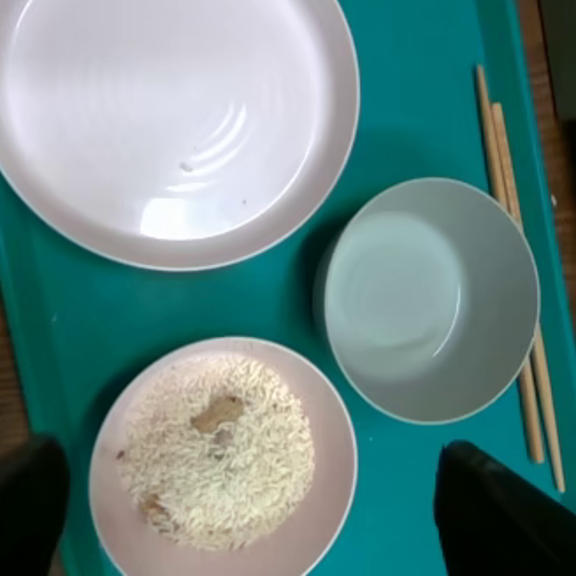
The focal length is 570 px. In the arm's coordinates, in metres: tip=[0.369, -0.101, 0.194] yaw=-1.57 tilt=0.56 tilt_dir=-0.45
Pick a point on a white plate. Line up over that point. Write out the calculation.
White plate: at (165, 65)
Going straight down, the gripper lands at: (147, 344)
Error right in the picture ~ 0.005 m
Error up in the picture ~ 0.141 m
Picture right, in the arm's axes = (cos(yaw), sin(yaw)) = (cos(-1.57), sin(-1.57)) = (0.001, -1.000)
Picture up, in the arm's axes = (-sin(yaw), cos(yaw)) = (1.000, 0.001)
Move = error right * picture right + error up * picture up = 0.005 * (0.001, -1.000) + 0.141 * (1.000, 0.001) = (0.141, -0.005) m
New position = tip + move = (0.369, -0.101) + (0.141, -0.005) = (0.510, -0.106) m
Length of the move = sqrt(0.141**2 + (-0.005)**2) = 0.141 m
Lined up to begin with (within 0.02 m)? 0.141 >= 0.02, so no
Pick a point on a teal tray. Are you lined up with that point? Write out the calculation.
Teal tray: at (102, 315)
Going straight down, the gripper lands at: (147, 344)
Error right in the picture ~ -0.022 m
Error up in the picture ~ 0.015 m
Picture right, in the arm's axes = (cos(yaw), sin(yaw)) = (cos(-1.57), sin(-1.57)) = (0.001, -1.000)
Picture up, in the arm's axes = (-sin(yaw), cos(yaw)) = (1.000, 0.001)
Move = error right * picture right + error up * picture up = -0.022 * (0.001, -1.000) + 0.015 * (1.000, 0.001) = (0.015, 0.022) m
New position = tip + move = (0.369, -0.101) + (0.015, 0.022) = (0.384, -0.079) m
Length of the move = sqrt(0.015**2 + 0.022**2) = 0.027 m
Lined up (within 0.02 m)? 0.027 >= 0.02, so no
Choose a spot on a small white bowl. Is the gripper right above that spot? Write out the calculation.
Small white bowl: at (425, 285)
Going straight down, the gripper lands at: (147, 344)
Error right in the picture ~ 0.155 m
Error up in the picture ~ 0.032 m
Picture right, in the arm's axes = (cos(yaw), sin(yaw)) = (cos(-1.57), sin(-1.57)) = (0.001, -1.000)
Picture up, in the arm's axes = (-sin(yaw), cos(yaw)) = (1.000, 0.001)
Move = error right * picture right + error up * picture up = 0.155 * (0.001, -1.000) + 0.032 * (1.000, 0.001) = (0.032, -0.155) m
New position = tip + move = (0.369, -0.101) + (0.032, -0.155) = (0.401, -0.256) m
Length of the move = sqrt(0.032**2 + (-0.155)**2) = 0.158 m
Lined up (within 0.02 m)? 0.158 >= 0.02, so no
